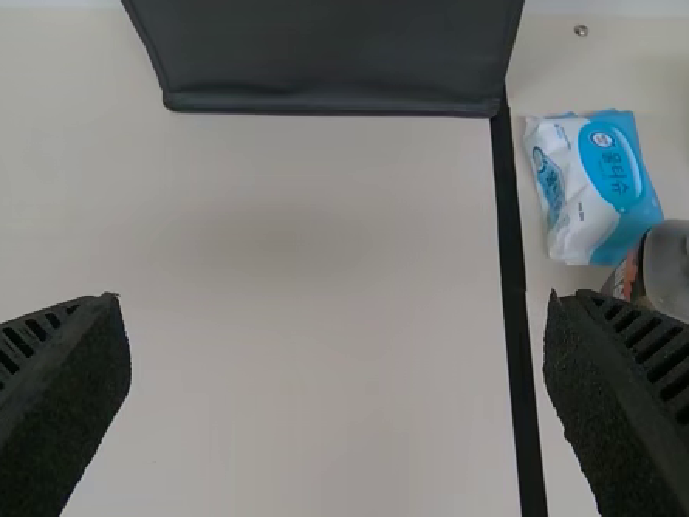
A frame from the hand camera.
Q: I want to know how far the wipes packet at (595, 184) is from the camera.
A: Estimated at 44.3 cm.
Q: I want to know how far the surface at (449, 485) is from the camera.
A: Estimated at 40.2 cm.
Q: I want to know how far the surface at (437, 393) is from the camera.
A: Estimated at 43.0 cm.
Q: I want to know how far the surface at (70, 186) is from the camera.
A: Estimated at 51.7 cm.
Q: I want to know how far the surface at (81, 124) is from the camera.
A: Estimated at 54.4 cm.
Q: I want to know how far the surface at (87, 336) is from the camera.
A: Estimated at 9.8 cm.
